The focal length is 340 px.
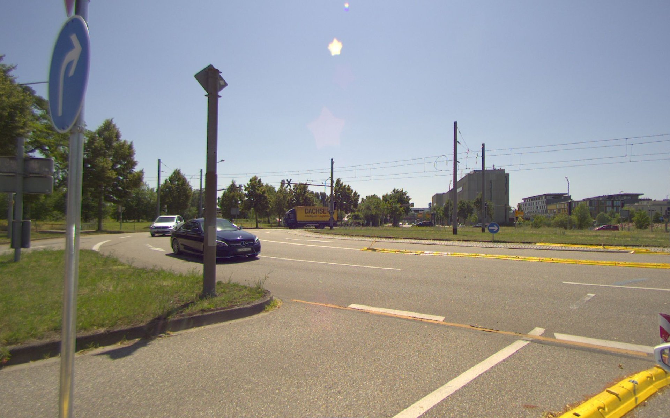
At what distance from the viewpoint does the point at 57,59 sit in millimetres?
1845

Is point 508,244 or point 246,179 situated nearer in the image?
point 508,244

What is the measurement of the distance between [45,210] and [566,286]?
9077 centimetres

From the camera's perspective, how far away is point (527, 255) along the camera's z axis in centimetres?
1161

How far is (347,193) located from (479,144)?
41293 mm

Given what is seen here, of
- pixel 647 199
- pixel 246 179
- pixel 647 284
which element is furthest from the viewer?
pixel 246 179

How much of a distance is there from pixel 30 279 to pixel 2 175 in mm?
5016

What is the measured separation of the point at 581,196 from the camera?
7404 centimetres

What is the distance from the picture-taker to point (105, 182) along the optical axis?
1476 inches

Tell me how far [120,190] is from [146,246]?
26.3 meters

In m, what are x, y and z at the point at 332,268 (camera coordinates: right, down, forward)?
(-0.15, 1.47, 9.18)

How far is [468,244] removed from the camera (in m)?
16.1

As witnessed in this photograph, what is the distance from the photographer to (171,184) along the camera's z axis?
187ft

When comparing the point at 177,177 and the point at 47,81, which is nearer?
the point at 47,81

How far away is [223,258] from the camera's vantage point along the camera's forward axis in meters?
11.5

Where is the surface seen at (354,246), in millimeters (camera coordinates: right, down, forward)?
(749, 1466, 15051)

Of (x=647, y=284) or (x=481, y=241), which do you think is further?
(x=481, y=241)

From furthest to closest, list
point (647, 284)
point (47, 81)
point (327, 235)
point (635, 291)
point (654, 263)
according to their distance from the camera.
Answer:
point (327, 235), point (654, 263), point (647, 284), point (635, 291), point (47, 81)

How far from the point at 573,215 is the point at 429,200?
3443 cm

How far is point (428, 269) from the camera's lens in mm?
8969

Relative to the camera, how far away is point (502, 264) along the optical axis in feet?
32.8

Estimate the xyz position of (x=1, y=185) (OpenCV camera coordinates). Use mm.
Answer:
(-9444, -703, 9671)

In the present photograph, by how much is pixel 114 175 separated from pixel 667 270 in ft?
137
